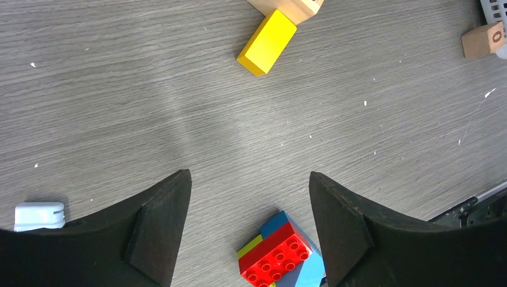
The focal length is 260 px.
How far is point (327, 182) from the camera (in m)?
0.119
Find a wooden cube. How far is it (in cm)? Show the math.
Pixel: (483, 40)
Opposite edges: (480, 27), (487, 53)
Size in pixels = √((487 − 480)² + (53 − 27)²) = 27 px
True size ≈ 3.5 cm
Depth = focal length × true size / size in pixels = 260 × 3.5 / 27 = 33.7 cm
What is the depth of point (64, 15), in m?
0.185
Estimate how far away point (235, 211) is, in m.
0.254
